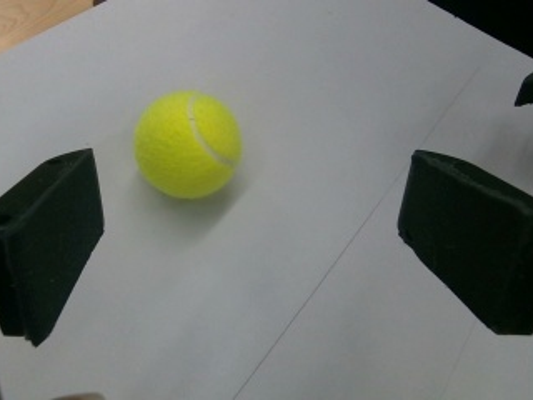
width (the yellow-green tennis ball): 6 cm
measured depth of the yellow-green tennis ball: 20 cm
